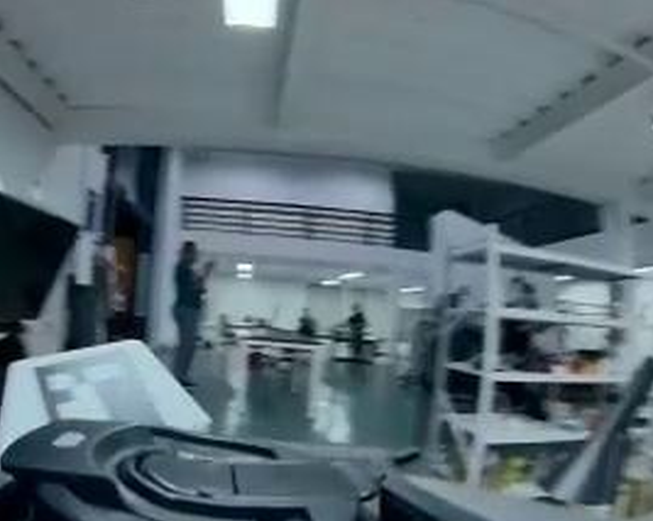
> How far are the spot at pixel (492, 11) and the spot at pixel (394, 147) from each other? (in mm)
1363 millimetres.
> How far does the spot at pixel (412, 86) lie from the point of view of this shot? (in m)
2.434 metres.
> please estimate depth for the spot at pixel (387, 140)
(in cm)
298.2 centimetres.
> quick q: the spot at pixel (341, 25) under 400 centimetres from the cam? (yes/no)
Yes.
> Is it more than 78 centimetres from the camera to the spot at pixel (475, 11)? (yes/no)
Yes.
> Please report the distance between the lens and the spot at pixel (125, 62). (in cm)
205.5 centimetres.
